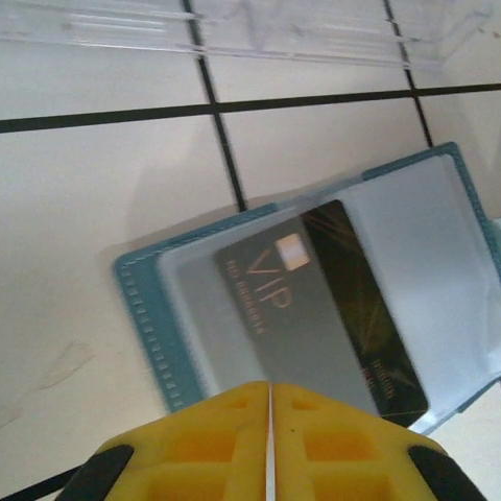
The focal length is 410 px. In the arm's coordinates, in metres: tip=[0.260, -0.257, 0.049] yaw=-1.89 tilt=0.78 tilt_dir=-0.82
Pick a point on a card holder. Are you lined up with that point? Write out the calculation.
Card holder: at (213, 336)
Spot straight below the gripper: (217, 386)
Offset right in the picture ≈ -0.001 m
Offset up in the picture ≈ 0.015 m
Picture right, in the arm's axes = (cos(yaw), sin(yaw)) = (cos(-1.89), sin(-1.89)) = (-0.314, -0.949)
Picture up, in the arm's axes = (-sin(yaw), cos(yaw)) = (0.949, -0.314)
Move = offset right × picture right + offset up × picture up = -0.001 × (-0.314, -0.949) + 0.015 × (0.949, -0.314) = (0.015, -0.004) m
Target = tip + move = (0.260, -0.257) + (0.015, -0.004) = (0.275, -0.261) m
Distance to move = √(0.015² + (-0.004)²) = 0.016 m
Lined up (within 0.02 m)? 0.016 < 0.02, so yes
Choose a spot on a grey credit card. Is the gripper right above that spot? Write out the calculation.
Grey credit card: at (305, 294)
Spot straight below the gripper: (217, 386)
Offset right in the picture ≈ 0.029 m
Offset up in the picture ≈ 0.030 m
Picture right, in the arm's axes = (cos(yaw), sin(yaw)) = (cos(-1.89), sin(-1.89)) = (-0.314, -0.949)
Picture up, in the arm's axes = (-sin(yaw), cos(yaw)) = (0.949, -0.314)
Move = offset right × picture right + offset up × picture up = 0.029 × (-0.314, -0.949) + 0.030 × (0.949, -0.314) = (0.019, -0.037) m
Target = tip + move = (0.260, -0.257) + (0.019, -0.037) = (0.279, -0.294) m
Distance to move = √(0.019² + (-0.037)²) = 0.042 m
Lined up (within 0.02 m)? 0.042 ≥ 0.02, so no
